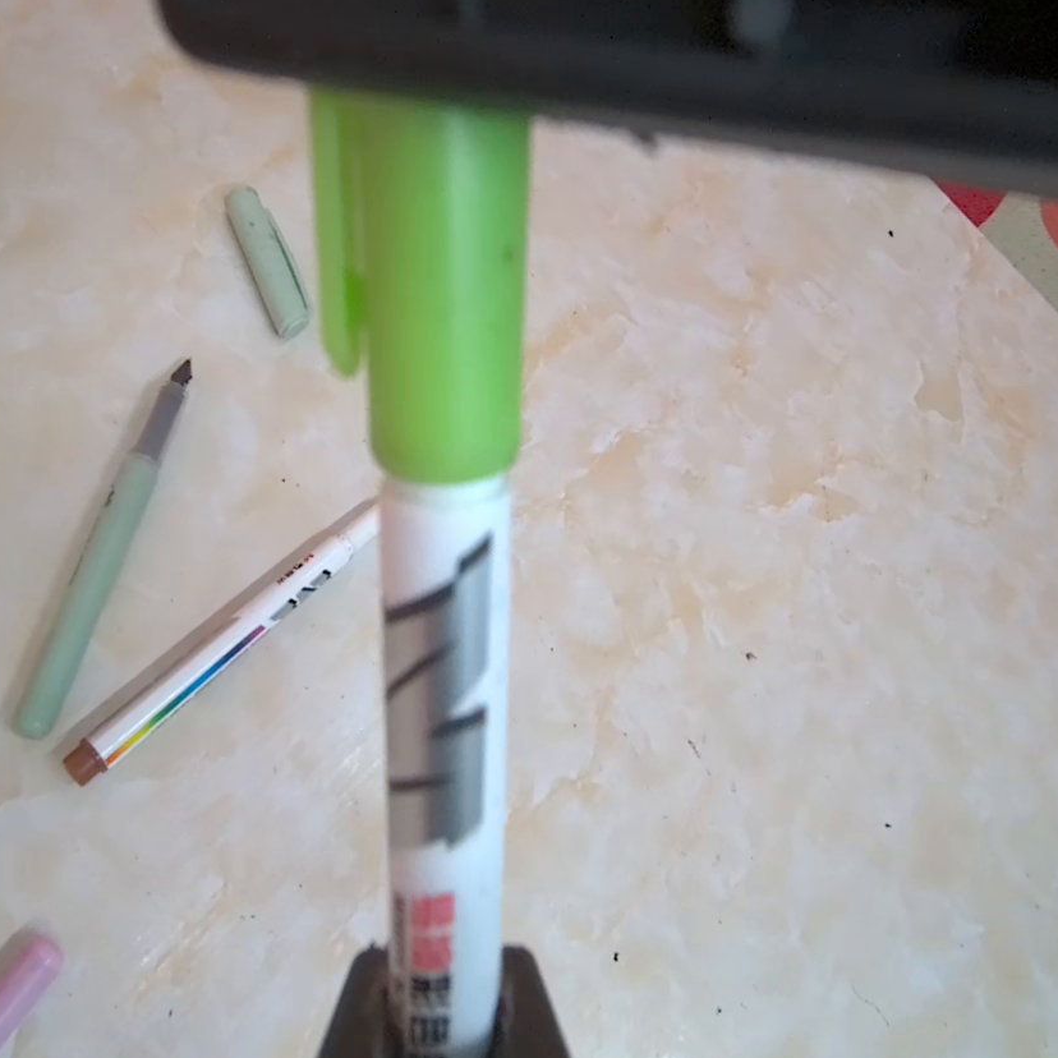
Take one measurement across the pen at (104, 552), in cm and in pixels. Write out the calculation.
Real size ≈ 12.0 cm
Endpoints: (27, 738), (184, 362)
Size in pixels = sqrt((184 - 27)^2 + (738 - 362)^2) = 407 px
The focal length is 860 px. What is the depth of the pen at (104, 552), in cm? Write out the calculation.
Depth = focal length * real size / size in pixels = 860 * 12.0 / 407 = 25.4 cm
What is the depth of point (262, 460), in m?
0.292
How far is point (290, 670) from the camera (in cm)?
26.6
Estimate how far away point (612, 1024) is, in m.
0.254
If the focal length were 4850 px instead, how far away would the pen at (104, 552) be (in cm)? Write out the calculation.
Depth = focal length * real size / size in pixels = 4850 * 12.0 / 407 = 143.0 cm
